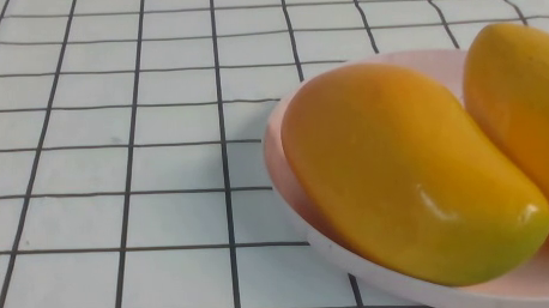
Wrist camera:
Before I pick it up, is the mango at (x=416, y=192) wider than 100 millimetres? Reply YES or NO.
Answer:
NO
